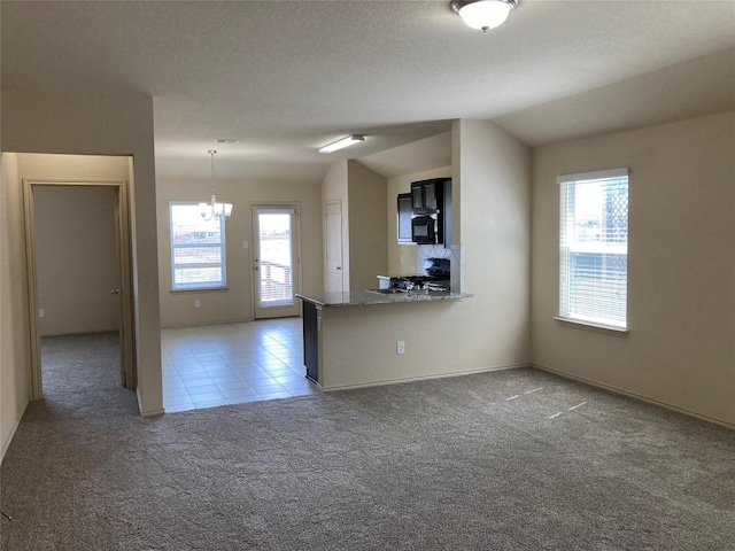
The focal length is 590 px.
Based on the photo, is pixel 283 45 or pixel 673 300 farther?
pixel 673 300

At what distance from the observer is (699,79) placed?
385 centimetres

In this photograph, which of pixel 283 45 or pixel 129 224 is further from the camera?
pixel 129 224

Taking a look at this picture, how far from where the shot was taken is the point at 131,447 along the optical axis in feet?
13.3

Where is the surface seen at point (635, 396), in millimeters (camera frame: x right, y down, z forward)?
(2256, 1019, 4973)

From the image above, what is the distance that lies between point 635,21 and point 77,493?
396 centimetres

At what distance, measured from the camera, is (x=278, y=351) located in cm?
714

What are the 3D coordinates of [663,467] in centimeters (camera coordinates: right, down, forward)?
(180, 117, 359)

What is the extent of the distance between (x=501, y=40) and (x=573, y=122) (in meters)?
2.02

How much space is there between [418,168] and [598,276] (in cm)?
328

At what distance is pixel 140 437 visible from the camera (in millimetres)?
4227

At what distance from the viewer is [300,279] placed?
395 inches

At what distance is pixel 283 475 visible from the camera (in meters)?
3.55

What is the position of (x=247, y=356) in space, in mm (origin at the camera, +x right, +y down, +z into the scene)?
(-1396, 942, 6879)

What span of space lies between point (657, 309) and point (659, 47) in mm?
2136

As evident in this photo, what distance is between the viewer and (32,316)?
5.20m

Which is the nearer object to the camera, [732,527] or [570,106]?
[732,527]

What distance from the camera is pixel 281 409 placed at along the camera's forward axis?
4.84 metres

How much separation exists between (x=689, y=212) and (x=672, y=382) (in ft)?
4.36

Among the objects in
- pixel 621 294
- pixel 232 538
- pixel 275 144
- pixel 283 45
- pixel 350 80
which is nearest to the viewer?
pixel 232 538

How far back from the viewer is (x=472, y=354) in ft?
19.4

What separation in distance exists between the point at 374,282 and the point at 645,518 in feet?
20.3

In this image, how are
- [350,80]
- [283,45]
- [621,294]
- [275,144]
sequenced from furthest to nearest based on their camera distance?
[275,144] > [621,294] > [350,80] > [283,45]
